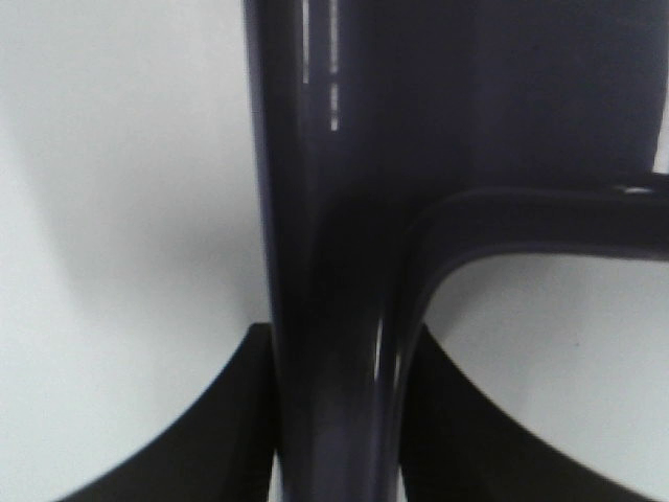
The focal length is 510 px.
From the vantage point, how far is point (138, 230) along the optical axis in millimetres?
122

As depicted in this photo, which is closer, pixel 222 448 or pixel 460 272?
pixel 222 448

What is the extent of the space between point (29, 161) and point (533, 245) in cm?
11.4

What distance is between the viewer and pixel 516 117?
0.11m

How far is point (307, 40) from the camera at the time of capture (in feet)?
0.34

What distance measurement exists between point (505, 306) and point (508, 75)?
2.10 inches

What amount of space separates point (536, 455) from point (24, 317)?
128 millimetres

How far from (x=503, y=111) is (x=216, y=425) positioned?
79 millimetres

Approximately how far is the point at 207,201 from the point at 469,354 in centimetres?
7.4

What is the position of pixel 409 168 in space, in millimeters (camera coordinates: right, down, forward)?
(16, -13, 111)

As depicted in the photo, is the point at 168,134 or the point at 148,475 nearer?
the point at 148,475

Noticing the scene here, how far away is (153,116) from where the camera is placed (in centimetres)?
11.0

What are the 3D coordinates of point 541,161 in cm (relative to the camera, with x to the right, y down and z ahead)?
(4.4, -1.4, 10.9)

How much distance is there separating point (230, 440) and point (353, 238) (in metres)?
0.06

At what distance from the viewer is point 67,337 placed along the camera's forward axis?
13.9 centimetres

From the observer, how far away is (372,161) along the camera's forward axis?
0.11 meters

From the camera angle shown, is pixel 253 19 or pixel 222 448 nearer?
pixel 222 448

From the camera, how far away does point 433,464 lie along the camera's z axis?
8.4cm

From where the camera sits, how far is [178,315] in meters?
0.13

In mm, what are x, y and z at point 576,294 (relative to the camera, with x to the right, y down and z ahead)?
(56, 15, 120)

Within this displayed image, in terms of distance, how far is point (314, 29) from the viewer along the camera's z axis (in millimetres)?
102
